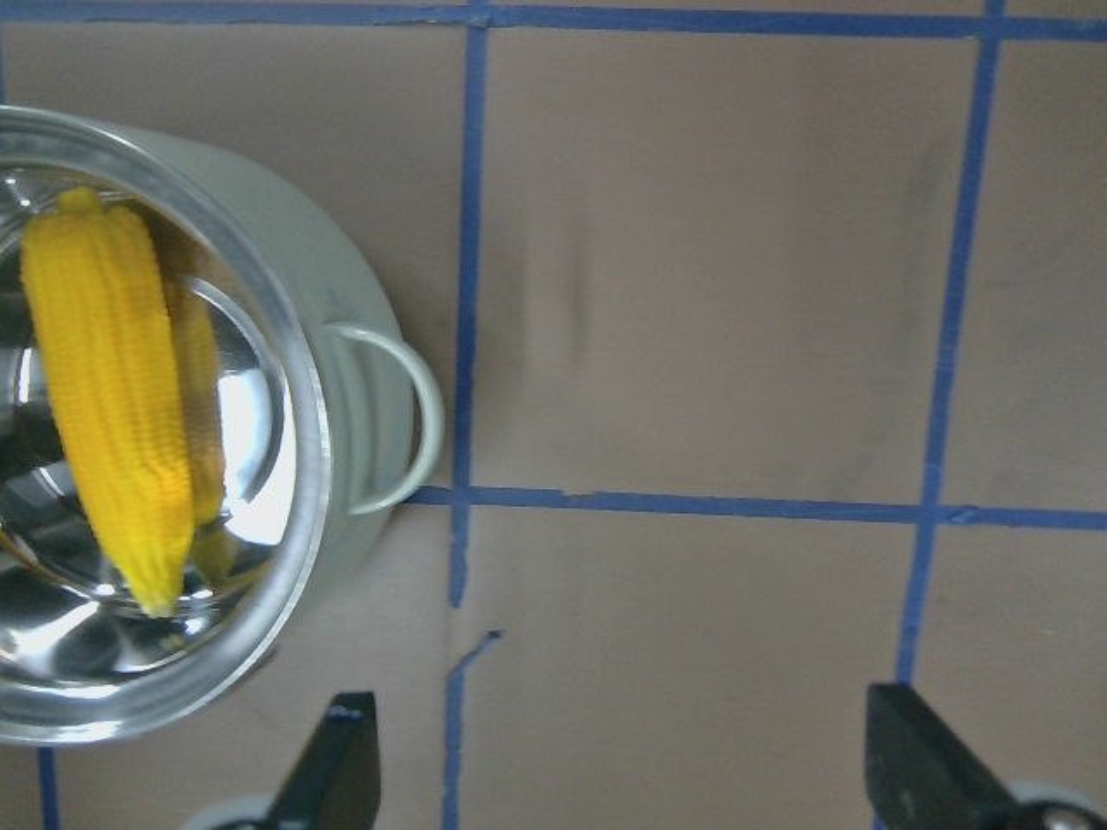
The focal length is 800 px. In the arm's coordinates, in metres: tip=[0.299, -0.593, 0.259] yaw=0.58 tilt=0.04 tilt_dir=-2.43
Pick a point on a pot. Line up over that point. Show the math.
Pot: at (320, 372)
Going straight down, the gripper lands at: (603, 474)
Gap right in the picture: about -0.096 m
Gap up in the picture: about 0.063 m
Picture right, in the arm's axes = (cos(yaw), sin(yaw)) = (cos(0.58), sin(0.58)) = (0.836, 0.548)
Picture up, in the arm's axes = (-sin(yaw), cos(yaw)) = (-0.548, 0.836)
Move = gap right * picture right + gap up * picture up = -0.096 * (0.836, 0.548) + 0.063 * (-0.548, 0.836) = (-0.115, 0.000) m
Target = tip + move = (0.299, -0.593) + (-0.115, 0.000) = (0.184, -0.593) m
Length of the move = sqrt((-0.115)^2 + 0.000^2) = 0.115 m
Already lined up (within 0.02 m)? 0.115 >= 0.02, so no
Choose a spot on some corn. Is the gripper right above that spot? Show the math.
Corn: at (90, 260)
Going straight down, the gripper lands at: (603, 474)
Gap right in the picture: about -0.200 m
Gap up in the picture: about 0.107 m
Picture right, in the arm's axes = (cos(yaw), sin(yaw)) = (cos(0.58), sin(0.58)) = (0.836, 0.548)
Picture up, in the arm's axes = (-sin(yaw), cos(yaw)) = (-0.548, 0.836)
Move = gap right * picture right + gap up * picture up = -0.200 * (0.836, 0.548) + 0.107 * (-0.548, 0.836) = (-0.226, -0.020) m
Target = tip + move = (0.299, -0.593) + (-0.226, -0.020) = (0.073, -0.613) m
Length of the move = sqrt((-0.226)^2 + (-0.020)^2) = 0.227 m
Lined up (within 0.02 m)? 0.227 >= 0.02, so no
